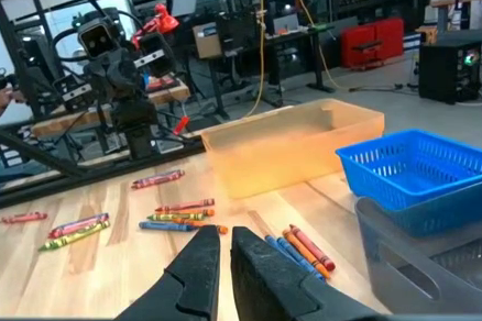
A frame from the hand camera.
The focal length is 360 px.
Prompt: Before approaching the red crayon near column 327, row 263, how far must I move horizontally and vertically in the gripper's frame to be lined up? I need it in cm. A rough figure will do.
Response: right: 11 cm, down: 13 cm

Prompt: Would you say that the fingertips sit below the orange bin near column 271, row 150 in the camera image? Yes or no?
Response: yes

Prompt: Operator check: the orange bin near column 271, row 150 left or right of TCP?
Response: right

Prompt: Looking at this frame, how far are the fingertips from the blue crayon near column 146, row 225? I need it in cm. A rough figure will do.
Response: ~41 cm

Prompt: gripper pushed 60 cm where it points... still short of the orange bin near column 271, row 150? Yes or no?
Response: no

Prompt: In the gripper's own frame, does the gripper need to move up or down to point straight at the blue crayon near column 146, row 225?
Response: down

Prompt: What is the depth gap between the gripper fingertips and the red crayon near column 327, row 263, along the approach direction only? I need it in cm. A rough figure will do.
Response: ~20 cm

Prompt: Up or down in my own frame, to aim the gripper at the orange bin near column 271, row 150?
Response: down

